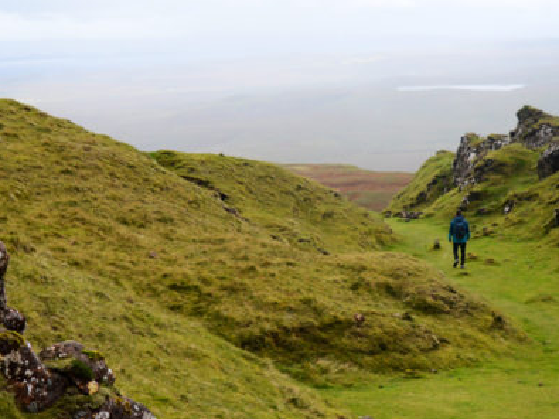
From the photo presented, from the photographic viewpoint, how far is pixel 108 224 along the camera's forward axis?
40289mm

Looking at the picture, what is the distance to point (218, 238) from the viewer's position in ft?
142

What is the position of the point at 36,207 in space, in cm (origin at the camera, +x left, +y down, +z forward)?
(1291, -10, 3867)

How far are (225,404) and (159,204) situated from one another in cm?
2550

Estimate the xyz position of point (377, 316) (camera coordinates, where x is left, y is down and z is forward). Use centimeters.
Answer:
(-503, 549, 3673)

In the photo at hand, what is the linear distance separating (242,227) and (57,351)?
35516 millimetres

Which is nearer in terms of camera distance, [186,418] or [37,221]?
[186,418]

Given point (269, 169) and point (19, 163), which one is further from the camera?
point (269, 169)

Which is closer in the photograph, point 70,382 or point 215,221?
point 70,382

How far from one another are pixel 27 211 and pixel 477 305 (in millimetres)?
25551

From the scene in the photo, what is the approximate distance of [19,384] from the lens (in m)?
14.0

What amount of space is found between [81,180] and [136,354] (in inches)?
927

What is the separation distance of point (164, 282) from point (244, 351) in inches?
289

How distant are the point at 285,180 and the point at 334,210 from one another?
5927 mm

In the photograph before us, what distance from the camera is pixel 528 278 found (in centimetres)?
5659

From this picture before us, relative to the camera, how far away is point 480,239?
76.5m

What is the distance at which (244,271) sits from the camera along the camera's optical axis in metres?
38.7

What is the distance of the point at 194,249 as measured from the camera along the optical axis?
132 ft

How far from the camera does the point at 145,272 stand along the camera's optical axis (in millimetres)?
35486

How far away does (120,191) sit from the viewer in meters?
45.5

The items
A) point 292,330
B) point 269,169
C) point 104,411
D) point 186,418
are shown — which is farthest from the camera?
point 269,169

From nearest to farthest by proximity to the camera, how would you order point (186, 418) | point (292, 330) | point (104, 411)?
1. point (104, 411)
2. point (186, 418)
3. point (292, 330)

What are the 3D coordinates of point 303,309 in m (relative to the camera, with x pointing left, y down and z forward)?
(-1.21, 4.94, 35.50)
